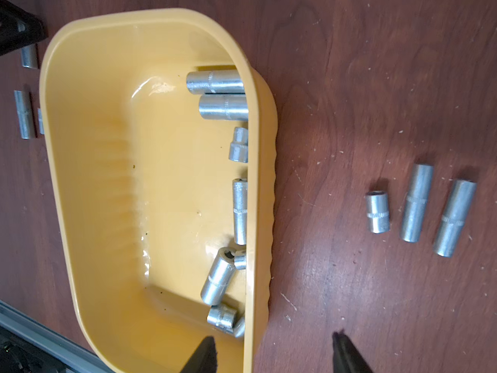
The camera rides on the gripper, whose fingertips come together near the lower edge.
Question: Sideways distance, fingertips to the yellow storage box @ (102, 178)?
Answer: From here, 151 millimetres left.

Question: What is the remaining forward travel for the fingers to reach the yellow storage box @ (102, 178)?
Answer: Roughly 140 millimetres.

